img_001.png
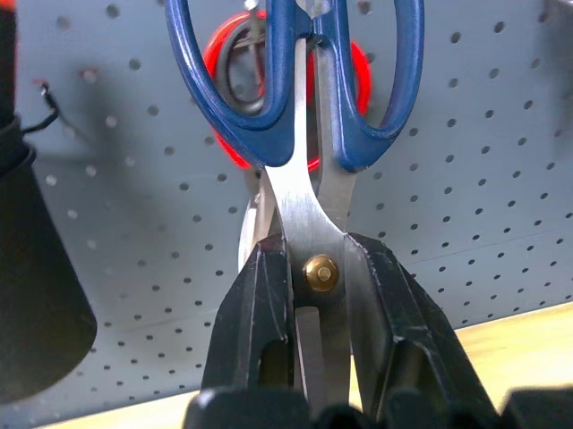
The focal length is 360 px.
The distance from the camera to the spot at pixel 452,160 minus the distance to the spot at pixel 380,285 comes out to seventeen centimetres.
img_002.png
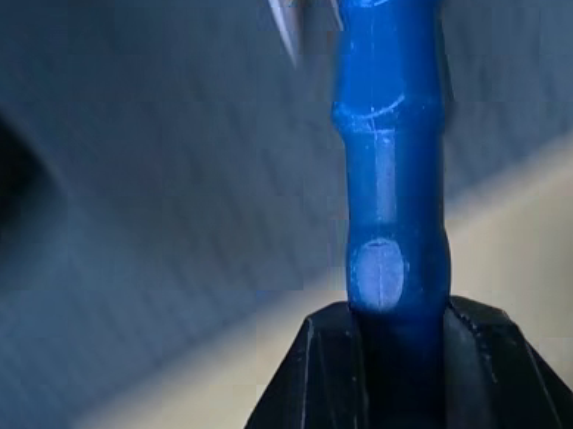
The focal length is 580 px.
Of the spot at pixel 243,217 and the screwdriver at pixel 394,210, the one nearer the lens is the screwdriver at pixel 394,210.
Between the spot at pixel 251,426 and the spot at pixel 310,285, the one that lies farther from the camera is the spot at pixel 310,285.
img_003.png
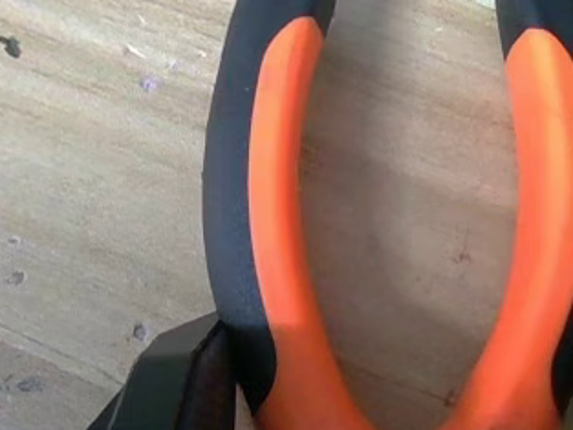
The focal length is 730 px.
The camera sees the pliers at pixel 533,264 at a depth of nine centimetres.
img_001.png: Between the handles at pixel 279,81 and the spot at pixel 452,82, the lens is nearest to the handles at pixel 279,81.
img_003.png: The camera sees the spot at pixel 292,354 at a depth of nine centimetres.
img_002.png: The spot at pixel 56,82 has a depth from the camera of twenty-five centimetres.
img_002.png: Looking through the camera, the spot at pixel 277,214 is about thirty centimetres away.
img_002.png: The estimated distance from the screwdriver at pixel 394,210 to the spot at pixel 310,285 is twenty-four centimetres.
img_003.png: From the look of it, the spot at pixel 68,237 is twelve centimetres from the camera.
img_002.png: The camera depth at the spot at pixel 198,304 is thirty-four centimetres.
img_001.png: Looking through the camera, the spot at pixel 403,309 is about seven centimetres away.
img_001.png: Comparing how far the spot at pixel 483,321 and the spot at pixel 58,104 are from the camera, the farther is the spot at pixel 483,321.
